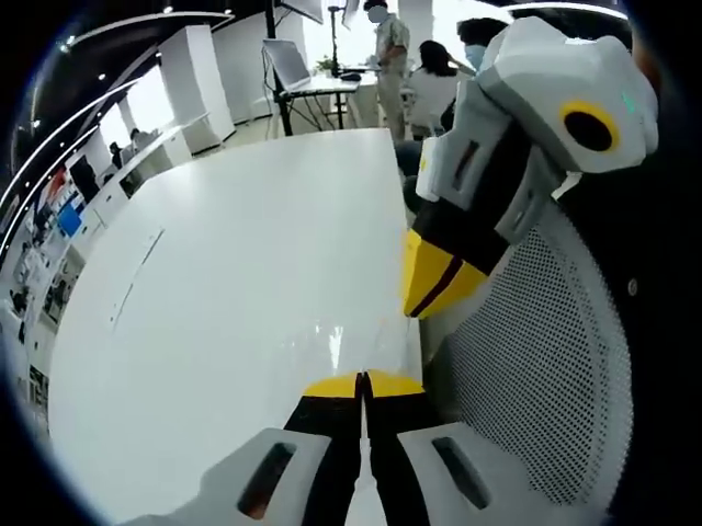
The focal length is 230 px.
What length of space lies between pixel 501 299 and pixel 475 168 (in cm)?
17.1

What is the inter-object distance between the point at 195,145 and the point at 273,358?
4.662 metres

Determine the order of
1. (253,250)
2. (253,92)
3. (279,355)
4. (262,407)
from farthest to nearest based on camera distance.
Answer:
(253,92), (253,250), (279,355), (262,407)

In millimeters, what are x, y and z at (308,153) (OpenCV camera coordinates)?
(-134, -298, 572)

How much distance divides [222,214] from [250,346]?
32.3 cm

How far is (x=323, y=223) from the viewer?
380 mm

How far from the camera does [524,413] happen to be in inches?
5.42

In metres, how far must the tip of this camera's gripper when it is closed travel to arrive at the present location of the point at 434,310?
0.054

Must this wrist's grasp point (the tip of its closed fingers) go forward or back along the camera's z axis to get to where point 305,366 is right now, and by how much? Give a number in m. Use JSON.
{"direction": "forward", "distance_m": 0.111}

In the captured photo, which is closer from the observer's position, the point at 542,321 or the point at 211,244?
the point at 542,321

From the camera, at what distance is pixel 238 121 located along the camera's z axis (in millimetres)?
3741

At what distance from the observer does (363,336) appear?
253mm

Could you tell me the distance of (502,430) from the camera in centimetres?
15.3

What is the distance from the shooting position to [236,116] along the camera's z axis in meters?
3.646

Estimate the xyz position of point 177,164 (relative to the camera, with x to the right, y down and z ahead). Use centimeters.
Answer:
(-233.8, -127.9, 211.6)

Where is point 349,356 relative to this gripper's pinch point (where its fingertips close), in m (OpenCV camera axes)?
(-0.007, 0.051, 0.115)

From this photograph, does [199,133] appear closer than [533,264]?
No

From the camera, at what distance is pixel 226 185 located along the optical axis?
520 millimetres

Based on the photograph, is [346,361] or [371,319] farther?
[371,319]

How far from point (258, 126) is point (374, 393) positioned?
15.911 feet

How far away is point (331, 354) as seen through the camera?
243 millimetres

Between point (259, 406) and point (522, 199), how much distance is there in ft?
0.973

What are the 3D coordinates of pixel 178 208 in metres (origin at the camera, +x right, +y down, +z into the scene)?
(-0.503, -0.154, 0.493)

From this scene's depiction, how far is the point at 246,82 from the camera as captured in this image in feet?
10.179

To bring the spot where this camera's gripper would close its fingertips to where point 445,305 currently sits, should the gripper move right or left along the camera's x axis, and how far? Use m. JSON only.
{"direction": "right", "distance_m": 0.054}

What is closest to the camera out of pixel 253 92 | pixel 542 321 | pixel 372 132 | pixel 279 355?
pixel 542 321

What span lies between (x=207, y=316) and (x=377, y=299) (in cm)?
24.4
